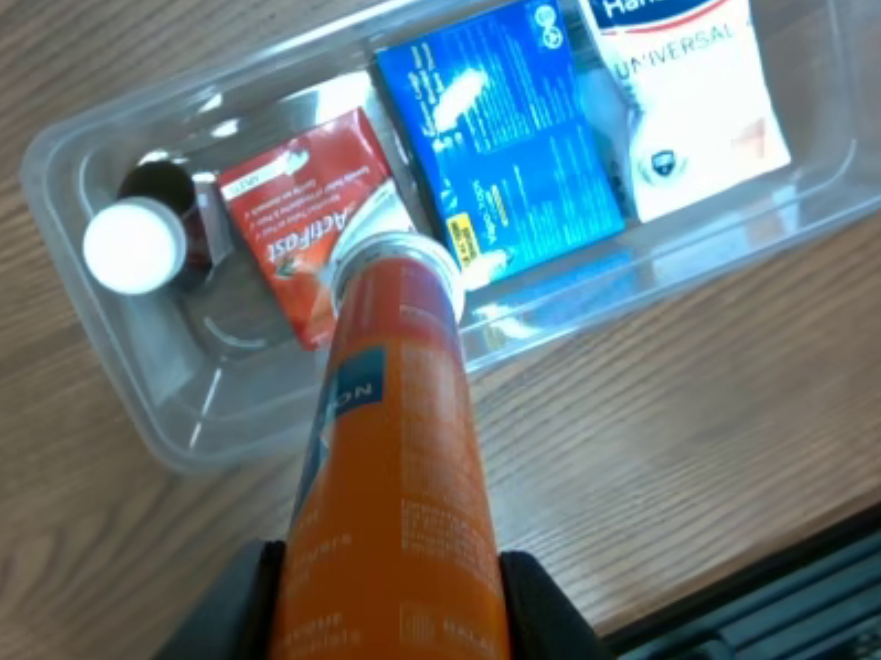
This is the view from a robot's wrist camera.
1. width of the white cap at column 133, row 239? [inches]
Around 1.3 inches.
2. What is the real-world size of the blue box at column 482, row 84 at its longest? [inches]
Around 4.3 inches.
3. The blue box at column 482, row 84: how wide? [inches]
Around 2.9 inches.
